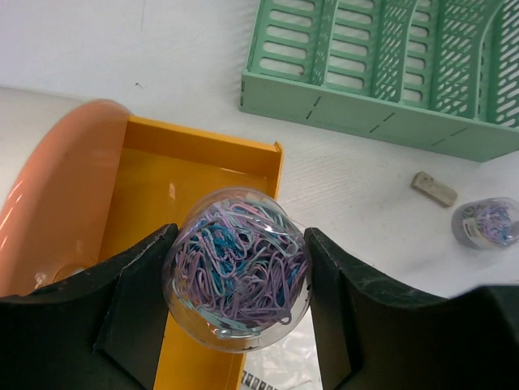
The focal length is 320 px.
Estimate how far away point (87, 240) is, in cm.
18.5
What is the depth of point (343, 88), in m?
0.410
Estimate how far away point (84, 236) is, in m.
0.181
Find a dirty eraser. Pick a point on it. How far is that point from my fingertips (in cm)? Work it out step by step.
Where the fingertips would meet: pixel (241, 234), depth ~ 14.9 cm
Dirty eraser: pixel (424, 183), depth ~ 39.0 cm
Forward = object depth - fingertip depth = 39.0 - 14.9 = 24.1 cm
Right of the fingertips ~ 21.7 cm
Down from the fingertips ~ -3.5 cm
Straight-line distance = sqrt(forward**2 + right**2 + down**2) = sqrt(24.1**2 + 21.7**2 + (-3.5)**2) = 32.6 cm
